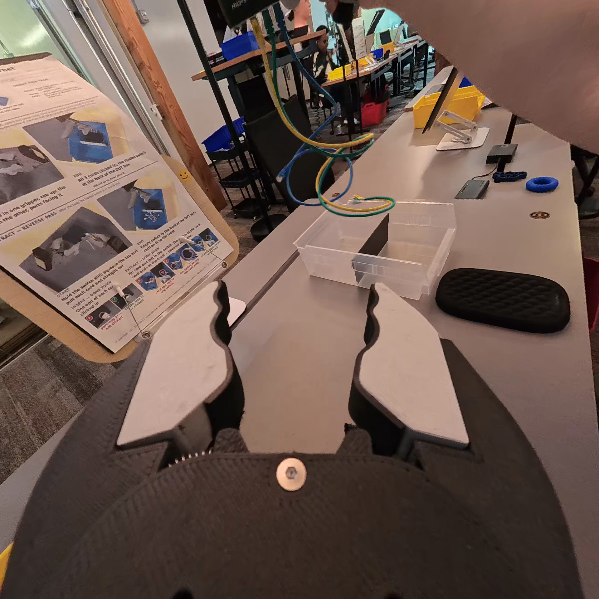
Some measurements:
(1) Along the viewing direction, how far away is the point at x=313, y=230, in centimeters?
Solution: The depth is 62.2 cm.
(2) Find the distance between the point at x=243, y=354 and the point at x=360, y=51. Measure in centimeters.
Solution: About 379.8 cm.
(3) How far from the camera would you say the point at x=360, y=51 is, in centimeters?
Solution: Its depth is about 282.9 cm.
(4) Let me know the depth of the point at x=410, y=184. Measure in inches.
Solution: Approximately 35.9 in.
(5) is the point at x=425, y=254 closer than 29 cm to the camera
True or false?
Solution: False
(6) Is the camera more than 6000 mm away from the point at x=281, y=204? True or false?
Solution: False
